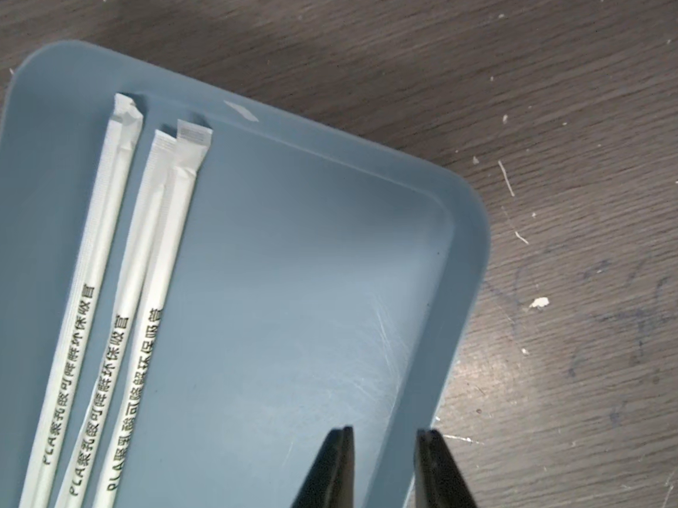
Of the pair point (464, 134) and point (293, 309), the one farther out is point (293, 309).
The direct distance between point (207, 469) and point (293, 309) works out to 89mm.
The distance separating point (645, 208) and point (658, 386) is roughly 78mm.
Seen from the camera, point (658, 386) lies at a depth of 167mm.
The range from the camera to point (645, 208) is 155mm.
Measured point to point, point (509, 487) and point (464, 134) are 159mm apart.
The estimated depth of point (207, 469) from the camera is 214mm.
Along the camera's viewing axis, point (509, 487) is 189mm out.
